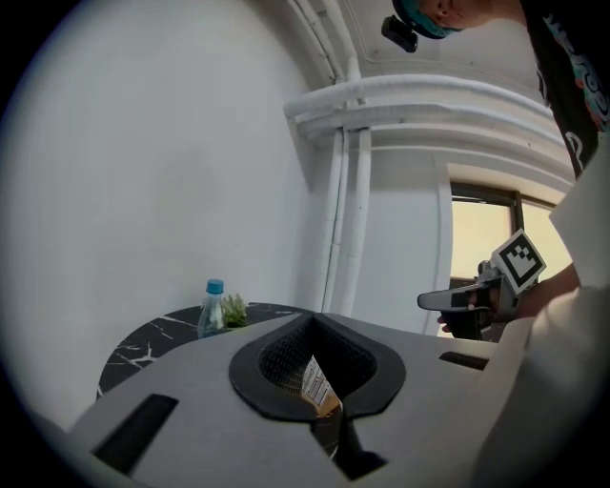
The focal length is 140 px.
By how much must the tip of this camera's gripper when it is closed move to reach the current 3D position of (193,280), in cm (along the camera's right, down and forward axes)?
(-47.0, 9.7, 37.6)

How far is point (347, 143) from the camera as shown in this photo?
89.7cm

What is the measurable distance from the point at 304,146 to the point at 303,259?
0.960 meters

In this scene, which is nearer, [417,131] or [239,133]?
[239,133]

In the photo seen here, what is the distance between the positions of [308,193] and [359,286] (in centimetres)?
85.4

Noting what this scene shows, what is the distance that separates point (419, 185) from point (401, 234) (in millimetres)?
393

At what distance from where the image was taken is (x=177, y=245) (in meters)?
0.424

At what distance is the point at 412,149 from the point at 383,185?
0.409m

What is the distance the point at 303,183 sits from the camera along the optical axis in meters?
1.131

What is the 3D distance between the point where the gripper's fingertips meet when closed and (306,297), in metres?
1.080

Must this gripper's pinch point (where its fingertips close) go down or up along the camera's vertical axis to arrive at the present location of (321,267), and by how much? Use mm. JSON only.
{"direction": "down", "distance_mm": 95}

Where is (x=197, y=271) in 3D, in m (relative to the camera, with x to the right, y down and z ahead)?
(-0.451, 0.113, 0.501)

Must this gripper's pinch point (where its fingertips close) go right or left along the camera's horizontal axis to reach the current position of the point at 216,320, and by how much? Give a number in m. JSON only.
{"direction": "left", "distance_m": 0.176}

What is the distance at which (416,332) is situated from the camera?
0.752 metres

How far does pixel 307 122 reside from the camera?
92.5cm

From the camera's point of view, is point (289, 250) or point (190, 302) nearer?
point (190, 302)

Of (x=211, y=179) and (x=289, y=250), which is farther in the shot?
(x=289, y=250)

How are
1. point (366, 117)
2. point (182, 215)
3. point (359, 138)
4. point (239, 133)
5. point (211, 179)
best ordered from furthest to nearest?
1. point (359, 138)
2. point (366, 117)
3. point (239, 133)
4. point (211, 179)
5. point (182, 215)

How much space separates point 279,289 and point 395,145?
1.439 meters

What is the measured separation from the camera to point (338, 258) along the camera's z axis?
86.9 centimetres

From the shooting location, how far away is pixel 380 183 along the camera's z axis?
3.159ft

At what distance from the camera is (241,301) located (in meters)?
0.519

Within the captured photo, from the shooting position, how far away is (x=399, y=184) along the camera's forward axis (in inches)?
35.38

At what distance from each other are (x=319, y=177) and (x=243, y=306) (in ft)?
3.702

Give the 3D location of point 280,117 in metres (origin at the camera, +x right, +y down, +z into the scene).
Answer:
(-0.186, -0.863, 0.789)

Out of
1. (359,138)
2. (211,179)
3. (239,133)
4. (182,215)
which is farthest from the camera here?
(359,138)

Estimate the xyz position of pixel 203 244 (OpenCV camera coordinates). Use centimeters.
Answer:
(-43.0, 0.3, 51.8)
